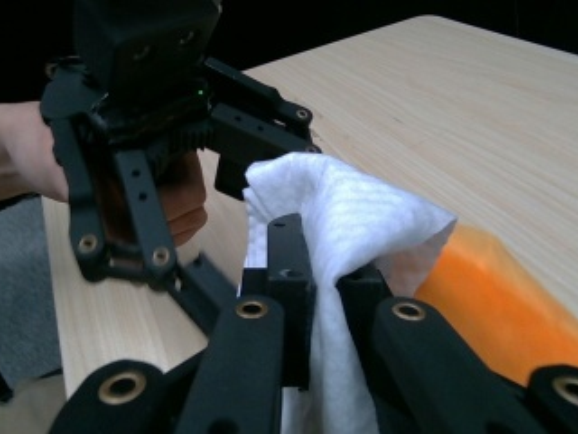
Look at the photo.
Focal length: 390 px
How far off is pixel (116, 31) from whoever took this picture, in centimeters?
12.6 centimeters.
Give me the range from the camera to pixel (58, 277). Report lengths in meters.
0.281 meters.
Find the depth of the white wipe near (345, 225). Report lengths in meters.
0.088 meters.
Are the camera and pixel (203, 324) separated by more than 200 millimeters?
Nope.
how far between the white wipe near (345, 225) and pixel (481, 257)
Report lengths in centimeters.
20.5 centimeters.
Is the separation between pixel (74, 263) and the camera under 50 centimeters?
Yep.
